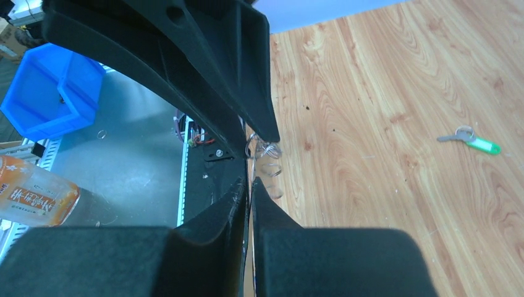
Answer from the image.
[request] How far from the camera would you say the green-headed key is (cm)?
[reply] 41.4 centimetres.
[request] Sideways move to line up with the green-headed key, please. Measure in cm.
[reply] Right: 35.1 centimetres.
